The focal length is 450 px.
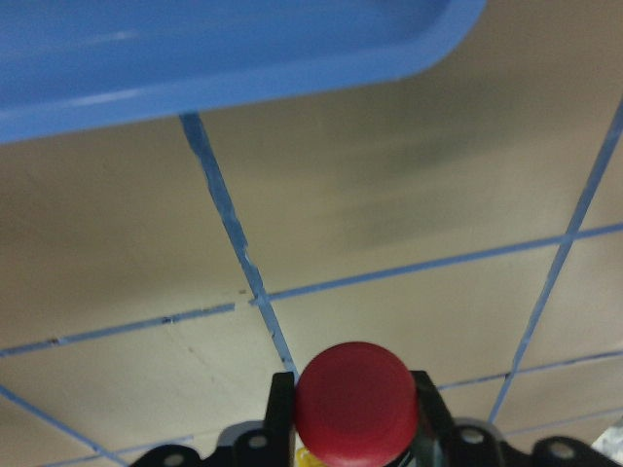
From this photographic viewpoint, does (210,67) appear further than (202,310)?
No

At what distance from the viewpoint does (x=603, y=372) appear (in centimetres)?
53.7

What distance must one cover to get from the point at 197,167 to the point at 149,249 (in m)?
0.074

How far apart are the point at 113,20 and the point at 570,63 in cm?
20.5

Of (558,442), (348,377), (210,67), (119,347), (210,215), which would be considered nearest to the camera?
(558,442)

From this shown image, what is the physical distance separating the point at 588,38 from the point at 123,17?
8.00 inches

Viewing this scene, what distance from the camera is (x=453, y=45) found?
0.584 feet

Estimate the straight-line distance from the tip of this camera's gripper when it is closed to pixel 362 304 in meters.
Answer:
0.199

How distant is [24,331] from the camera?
32.4cm

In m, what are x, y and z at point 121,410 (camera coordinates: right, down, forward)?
(-0.191, 0.174, 0.442)

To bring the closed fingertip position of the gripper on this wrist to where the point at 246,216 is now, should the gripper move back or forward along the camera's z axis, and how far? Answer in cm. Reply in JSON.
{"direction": "forward", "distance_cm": 10.5}

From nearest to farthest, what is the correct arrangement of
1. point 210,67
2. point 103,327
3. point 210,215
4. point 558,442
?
point 558,442 → point 210,67 → point 210,215 → point 103,327

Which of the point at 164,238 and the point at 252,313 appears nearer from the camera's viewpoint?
the point at 164,238

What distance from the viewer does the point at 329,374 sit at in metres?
0.136

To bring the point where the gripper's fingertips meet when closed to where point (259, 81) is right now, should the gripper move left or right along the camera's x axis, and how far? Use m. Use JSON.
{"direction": "left", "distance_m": 0.033}

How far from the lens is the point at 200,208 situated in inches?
9.98

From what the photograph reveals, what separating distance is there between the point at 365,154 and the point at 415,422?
0.148 m

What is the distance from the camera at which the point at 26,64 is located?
0.547 ft

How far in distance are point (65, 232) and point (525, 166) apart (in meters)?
0.269

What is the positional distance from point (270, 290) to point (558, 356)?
1.152ft

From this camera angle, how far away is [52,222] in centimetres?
24.8

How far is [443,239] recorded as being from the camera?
0.308m

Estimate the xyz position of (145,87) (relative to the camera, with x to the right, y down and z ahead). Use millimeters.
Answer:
(-63, -54, 166)

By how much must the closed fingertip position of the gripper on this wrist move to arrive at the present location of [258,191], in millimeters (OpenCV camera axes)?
(-44, -82, 91)

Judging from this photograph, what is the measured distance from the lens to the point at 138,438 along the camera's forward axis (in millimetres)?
500

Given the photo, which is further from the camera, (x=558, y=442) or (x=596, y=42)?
(x=596, y=42)

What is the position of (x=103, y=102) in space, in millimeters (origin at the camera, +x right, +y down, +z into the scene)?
(-79, -49, 168)
